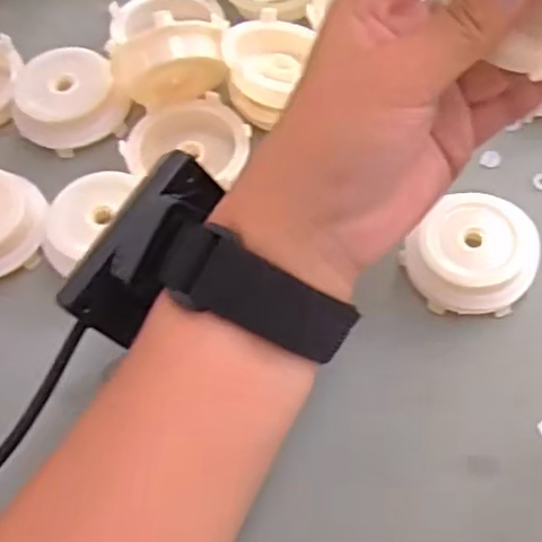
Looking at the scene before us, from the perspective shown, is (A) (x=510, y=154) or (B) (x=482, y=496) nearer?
(B) (x=482, y=496)

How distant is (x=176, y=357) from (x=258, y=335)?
2.6cm

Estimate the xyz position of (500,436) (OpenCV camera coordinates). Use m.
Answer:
(0.095, 0.068, 0.270)

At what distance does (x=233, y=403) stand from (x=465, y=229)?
14.0 cm

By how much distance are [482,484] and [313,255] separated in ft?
0.392

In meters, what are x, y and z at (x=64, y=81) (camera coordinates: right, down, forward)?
(-0.102, -0.094, 0.374)

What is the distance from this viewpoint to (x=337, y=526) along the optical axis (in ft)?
0.849

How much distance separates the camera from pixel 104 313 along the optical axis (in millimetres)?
252

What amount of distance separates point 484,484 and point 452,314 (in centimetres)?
7.6

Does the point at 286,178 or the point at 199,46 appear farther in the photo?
the point at 199,46

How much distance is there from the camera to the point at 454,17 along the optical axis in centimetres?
20.4

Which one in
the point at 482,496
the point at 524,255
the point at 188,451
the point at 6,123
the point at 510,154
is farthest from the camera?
the point at 6,123

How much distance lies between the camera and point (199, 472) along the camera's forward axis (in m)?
0.214

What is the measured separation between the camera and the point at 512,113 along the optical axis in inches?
9.68

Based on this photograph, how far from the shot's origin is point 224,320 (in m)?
0.220

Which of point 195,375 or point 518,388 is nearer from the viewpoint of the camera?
point 195,375

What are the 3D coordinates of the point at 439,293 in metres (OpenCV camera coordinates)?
(0.074, 0.010, 0.295)

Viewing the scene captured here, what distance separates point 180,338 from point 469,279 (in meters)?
0.136

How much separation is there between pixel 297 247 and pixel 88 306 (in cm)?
7.9

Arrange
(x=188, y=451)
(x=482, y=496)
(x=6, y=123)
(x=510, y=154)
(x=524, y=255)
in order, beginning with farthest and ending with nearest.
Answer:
(x=6, y=123), (x=510, y=154), (x=524, y=255), (x=482, y=496), (x=188, y=451)

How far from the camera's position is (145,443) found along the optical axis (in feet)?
0.692

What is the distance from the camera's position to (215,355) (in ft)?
0.714

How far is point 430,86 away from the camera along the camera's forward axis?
0.205 metres
